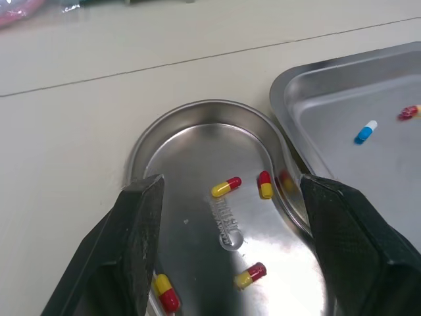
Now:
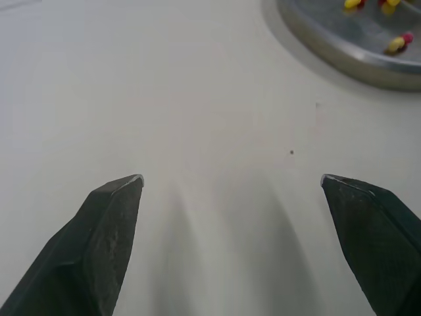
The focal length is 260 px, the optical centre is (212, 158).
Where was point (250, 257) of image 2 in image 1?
out of view
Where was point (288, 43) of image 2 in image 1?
hidden
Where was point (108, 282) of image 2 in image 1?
on the gripper
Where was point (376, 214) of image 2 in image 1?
on the gripper
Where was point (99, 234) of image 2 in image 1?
on the gripper
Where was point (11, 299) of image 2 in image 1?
on the gripper
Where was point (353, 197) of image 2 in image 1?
on the gripper
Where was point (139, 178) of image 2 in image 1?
on the gripper
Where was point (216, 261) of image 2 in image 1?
out of view
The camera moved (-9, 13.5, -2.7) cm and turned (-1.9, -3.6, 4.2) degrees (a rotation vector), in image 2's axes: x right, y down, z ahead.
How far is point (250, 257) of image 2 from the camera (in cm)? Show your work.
Same point in image 1: out of view, so can't triangulate
Depth ≈ 12.6 cm
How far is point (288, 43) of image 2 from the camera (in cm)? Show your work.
Same point in image 1: hidden, so can't triangulate
Depth ≈ 20.6 cm
